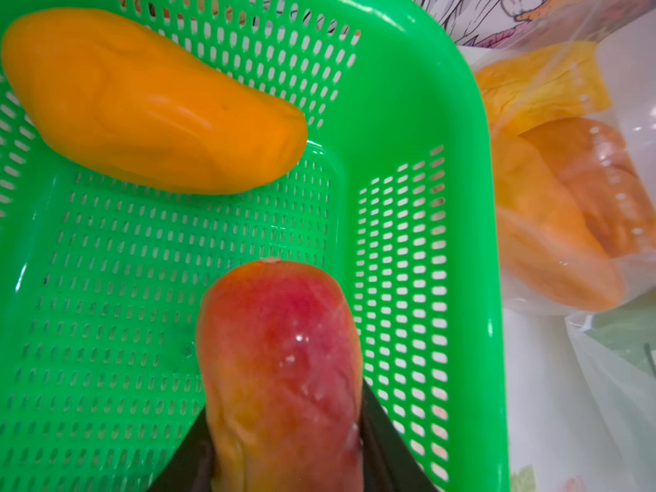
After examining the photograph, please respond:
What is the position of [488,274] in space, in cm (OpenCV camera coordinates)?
(7.5, 1.2, 14.2)

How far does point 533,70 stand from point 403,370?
0.208 meters

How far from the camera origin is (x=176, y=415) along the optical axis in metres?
0.158

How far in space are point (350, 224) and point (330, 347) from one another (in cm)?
14.8

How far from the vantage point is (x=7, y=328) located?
0.129 metres

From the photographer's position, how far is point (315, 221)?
0.213 metres

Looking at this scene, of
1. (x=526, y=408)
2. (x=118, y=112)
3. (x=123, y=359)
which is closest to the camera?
(x=118, y=112)

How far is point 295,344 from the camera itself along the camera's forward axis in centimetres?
6.9

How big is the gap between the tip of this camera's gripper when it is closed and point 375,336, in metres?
0.094

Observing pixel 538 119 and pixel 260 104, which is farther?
pixel 538 119

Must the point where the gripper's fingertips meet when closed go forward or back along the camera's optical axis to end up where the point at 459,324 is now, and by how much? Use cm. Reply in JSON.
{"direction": "forward", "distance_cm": 4.3}

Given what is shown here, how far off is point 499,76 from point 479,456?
240mm

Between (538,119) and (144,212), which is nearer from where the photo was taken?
(144,212)

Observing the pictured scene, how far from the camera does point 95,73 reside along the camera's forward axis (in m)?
0.109

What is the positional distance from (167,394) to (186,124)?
145 millimetres

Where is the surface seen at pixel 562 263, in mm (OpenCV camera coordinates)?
(156, 10, 207)

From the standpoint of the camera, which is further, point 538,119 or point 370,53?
point 538,119

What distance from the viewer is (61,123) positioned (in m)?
0.109

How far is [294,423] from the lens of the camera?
2.51 inches

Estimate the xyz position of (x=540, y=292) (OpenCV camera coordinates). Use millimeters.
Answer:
(172, 35, 250)

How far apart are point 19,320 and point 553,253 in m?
0.327

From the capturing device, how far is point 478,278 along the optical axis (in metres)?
0.141

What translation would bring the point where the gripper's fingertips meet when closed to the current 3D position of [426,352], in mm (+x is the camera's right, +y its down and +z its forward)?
(61, 3, 55)

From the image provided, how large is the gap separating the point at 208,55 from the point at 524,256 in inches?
9.91

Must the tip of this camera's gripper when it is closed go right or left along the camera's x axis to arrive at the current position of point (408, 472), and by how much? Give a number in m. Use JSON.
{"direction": "right", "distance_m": 0.029}

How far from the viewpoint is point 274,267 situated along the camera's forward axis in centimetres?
8.2

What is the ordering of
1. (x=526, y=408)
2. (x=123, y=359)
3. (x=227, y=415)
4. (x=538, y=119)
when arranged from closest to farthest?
(x=227, y=415) < (x=123, y=359) < (x=538, y=119) < (x=526, y=408)
